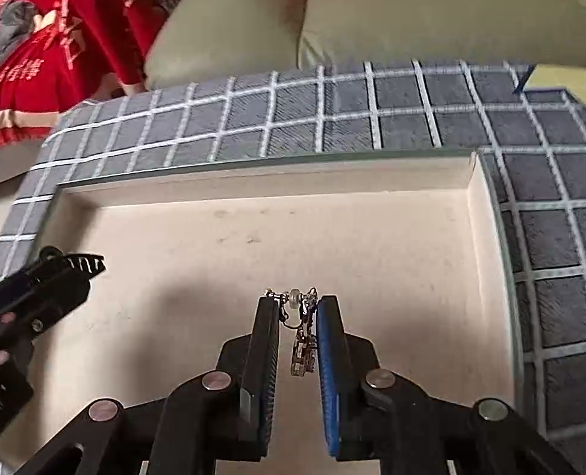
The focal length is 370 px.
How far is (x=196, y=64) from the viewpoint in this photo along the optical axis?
0.46 m

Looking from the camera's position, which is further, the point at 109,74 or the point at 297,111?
the point at 109,74

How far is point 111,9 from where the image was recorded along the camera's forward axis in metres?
0.58

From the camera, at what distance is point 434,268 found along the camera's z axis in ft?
0.60

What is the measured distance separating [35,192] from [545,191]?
42.4 cm

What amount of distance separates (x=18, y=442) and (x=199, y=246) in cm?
19.7

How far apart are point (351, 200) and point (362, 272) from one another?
4.5 centimetres

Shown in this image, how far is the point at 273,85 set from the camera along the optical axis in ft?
0.93

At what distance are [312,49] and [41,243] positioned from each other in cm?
40.3

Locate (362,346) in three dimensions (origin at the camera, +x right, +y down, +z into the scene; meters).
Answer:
(0.018, 0.029, 0.095)

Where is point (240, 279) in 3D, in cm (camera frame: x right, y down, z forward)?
(-2.9, 2.4, 20.4)

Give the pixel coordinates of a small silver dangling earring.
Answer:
[301, 334]

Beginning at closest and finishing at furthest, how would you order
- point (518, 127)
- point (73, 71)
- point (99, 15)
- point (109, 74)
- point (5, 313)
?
point (5, 313), point (518, 127), point (99, 15), point (73, 71), point (109, 74)

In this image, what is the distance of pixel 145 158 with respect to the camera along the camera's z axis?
285 millimetres

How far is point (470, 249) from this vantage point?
18.2cm

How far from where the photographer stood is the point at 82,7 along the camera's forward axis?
550 mm

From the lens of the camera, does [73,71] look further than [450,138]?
Yes

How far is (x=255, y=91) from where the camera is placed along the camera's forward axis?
28.7 cm
